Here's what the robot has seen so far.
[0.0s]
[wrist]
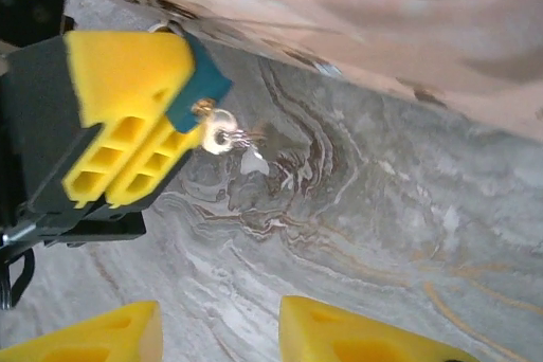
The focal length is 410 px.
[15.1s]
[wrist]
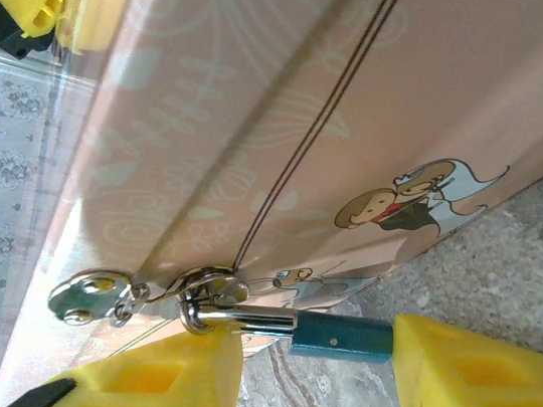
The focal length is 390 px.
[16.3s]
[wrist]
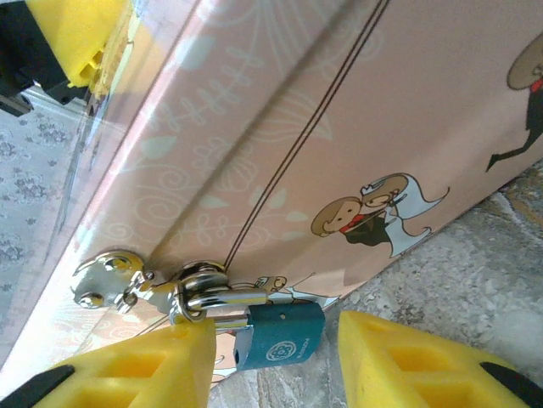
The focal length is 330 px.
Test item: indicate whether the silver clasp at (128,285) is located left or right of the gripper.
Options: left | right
left

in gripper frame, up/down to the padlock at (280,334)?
0.5 cm down

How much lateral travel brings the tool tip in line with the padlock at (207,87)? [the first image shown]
0.4 cm left

